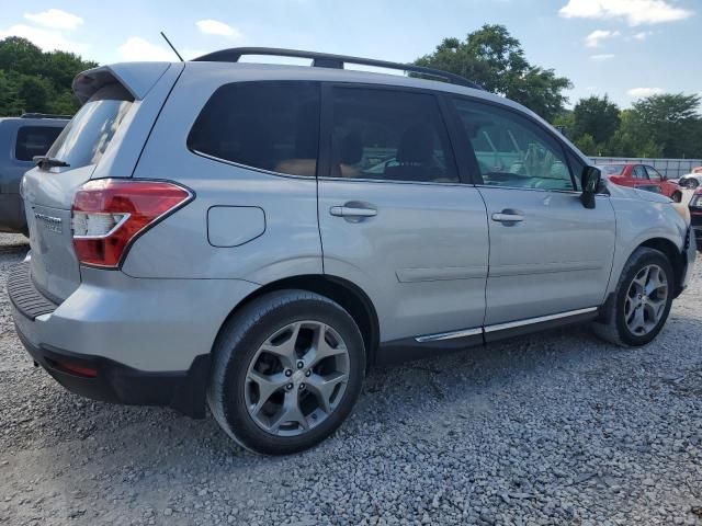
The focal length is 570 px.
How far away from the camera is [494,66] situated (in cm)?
6175

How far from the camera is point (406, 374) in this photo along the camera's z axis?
3809 millimetres

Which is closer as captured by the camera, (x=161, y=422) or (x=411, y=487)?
(x=411, y=487)

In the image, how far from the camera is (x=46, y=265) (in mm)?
2660

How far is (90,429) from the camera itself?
3023mm

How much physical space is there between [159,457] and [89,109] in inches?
69.8

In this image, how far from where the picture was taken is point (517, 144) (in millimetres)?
3705

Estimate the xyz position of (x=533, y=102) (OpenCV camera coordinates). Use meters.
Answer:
(19.12, -16.82, 59.47)

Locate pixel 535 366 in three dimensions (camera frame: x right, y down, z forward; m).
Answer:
(1.30, 0.73, 3.99)

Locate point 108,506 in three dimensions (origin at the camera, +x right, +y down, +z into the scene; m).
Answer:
(-1.02, 1.02, 2.38)

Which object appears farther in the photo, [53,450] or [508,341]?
[508,341]

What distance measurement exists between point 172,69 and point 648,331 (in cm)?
387

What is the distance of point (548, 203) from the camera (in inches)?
141

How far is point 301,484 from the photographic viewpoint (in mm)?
2549

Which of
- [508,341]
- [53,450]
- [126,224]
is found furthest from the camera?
[508,341]

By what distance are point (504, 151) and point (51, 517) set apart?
3094mm

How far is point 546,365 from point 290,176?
7.93 ft

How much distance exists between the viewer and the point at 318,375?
9.32 feet

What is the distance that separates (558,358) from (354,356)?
6.47 ft

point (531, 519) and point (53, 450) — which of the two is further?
point (53, 450)

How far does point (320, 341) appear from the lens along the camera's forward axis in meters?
2.76

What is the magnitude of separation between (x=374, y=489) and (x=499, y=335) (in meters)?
1.37

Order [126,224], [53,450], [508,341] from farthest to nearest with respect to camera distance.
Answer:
[508,341] → [53,450] → [126,224]
